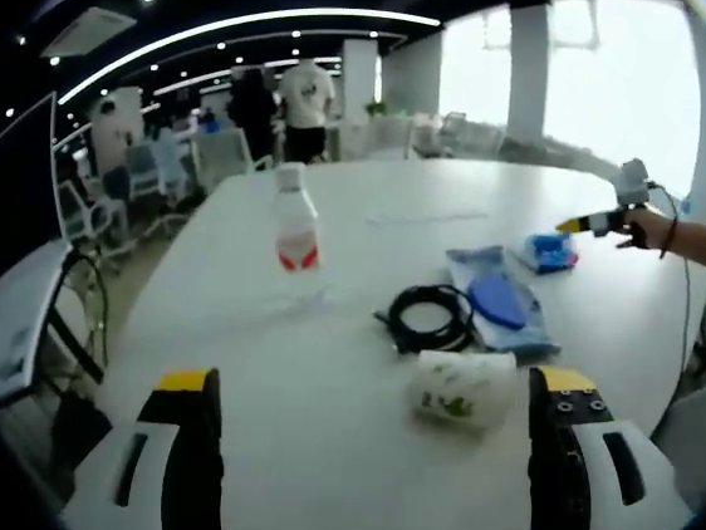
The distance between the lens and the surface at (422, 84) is 414 centimeters.
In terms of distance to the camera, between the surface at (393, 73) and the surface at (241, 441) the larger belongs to the surface at (393, 73).
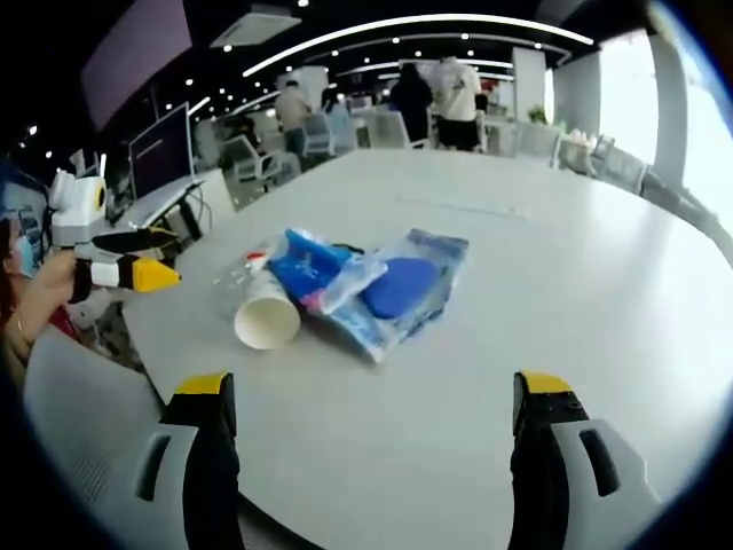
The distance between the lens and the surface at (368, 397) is 20 centimeters.
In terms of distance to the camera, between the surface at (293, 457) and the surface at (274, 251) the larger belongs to the surface at (274, 251).
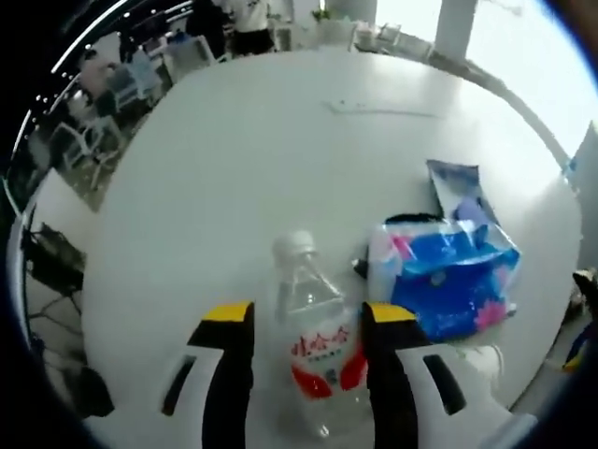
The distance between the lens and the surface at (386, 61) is 58 centimeters.
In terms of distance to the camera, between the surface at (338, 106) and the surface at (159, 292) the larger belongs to the surface at (338, 106).
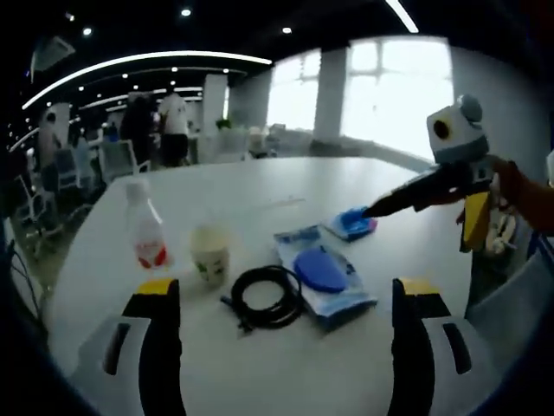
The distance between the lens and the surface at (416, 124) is 167 centimeters.
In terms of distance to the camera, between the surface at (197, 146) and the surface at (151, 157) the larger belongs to the surface at (197, 146).
